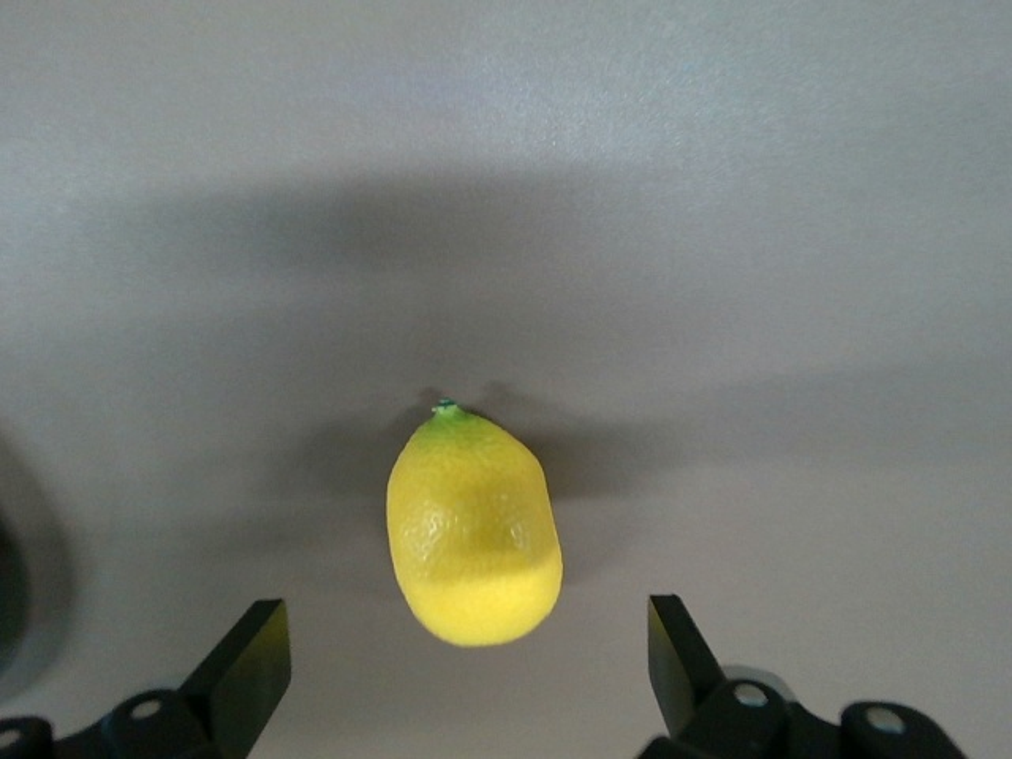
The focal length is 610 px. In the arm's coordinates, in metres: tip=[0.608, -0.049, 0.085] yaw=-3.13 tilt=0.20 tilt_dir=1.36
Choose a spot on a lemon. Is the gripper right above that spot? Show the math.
Lemon: pixel (473, 530)
Going straight down, the gripper lands at: (478, 537)
Offset right in the picture ≈ -0.002 m
Offset up in the picture ≈ 0.002 m
Picture right, in the arm's axes = (cos(yaw), sin(yaw)) = (cos(-3.13), sin(-3.13)) = (-1.000, -0.012)
Picture up, in the arm's axes = (-sin(yaw), cos(yaw)) = (0.012, -1.000)
Move = offset right × picture right + offset up × picture up = -0.002 × (-1.000, -0.012) + 0.002 × (0.012, -1.000) = (0.002, -0.002) m
New position = tip + move = (0.608, -0.049) + (0.002, -0.002) = (0.610, -0.051) m
Distance to move = √(0.002² + (-0.002)²) = 0.003 m
Lined up (within 0.02 m)? 0.003 < 0.02, so yes
